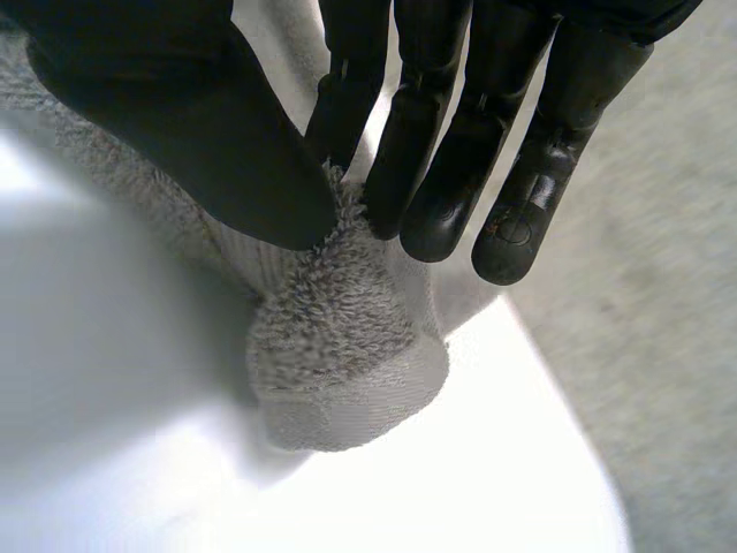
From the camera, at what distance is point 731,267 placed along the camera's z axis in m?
0.517

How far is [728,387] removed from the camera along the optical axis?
0.536 metres

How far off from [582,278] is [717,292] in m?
0.146

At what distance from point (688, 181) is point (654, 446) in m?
0.334

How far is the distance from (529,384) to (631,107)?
13.96 inches

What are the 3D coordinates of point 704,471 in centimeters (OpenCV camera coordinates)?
(42.2, 24.7, 55.8)

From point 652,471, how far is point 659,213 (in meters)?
0.332

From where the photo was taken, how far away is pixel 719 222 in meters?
0.516

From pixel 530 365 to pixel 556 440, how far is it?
93 millimetres

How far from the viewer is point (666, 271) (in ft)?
1.787

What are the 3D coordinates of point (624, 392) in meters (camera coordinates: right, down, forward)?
(0.336, 0.155, 0.582)

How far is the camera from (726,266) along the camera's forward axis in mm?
519

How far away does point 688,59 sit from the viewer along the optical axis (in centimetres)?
50.7

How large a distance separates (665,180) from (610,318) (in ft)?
0.586

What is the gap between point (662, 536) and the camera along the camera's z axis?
1.927 ft

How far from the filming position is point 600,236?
569mm

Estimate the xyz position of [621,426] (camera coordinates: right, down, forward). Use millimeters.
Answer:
(336, 202, 589)

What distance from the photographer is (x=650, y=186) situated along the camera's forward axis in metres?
0.539
